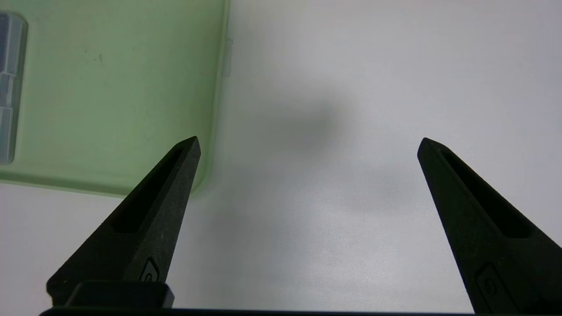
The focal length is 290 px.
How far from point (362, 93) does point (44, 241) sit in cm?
30.6

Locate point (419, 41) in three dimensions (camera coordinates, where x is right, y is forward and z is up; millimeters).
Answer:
(113, 235, 98)

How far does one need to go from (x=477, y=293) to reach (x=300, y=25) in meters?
0.22

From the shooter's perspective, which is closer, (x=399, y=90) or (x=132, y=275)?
(x=132, y=275)

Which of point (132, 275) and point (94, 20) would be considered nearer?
point (132, 275)

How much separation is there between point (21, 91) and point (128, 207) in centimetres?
25.8

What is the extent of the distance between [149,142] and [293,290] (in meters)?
0.18

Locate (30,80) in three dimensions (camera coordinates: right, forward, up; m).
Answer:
(-0.220, 0.245, 0.069)

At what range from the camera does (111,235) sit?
0.07m

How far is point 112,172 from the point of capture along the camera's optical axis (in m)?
0.24

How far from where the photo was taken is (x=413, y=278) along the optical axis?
9.40 inches

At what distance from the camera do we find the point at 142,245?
0.223ft

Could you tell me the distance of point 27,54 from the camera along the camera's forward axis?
24.4 centimetres

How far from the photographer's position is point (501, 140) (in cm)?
23.3

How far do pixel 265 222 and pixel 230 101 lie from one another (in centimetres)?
10.7

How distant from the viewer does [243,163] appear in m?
0.24

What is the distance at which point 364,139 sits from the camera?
238 mm

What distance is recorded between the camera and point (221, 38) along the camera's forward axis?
0.784ft

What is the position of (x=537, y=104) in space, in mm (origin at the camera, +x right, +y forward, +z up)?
(208, 232, 46)

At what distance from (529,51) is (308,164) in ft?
0.67
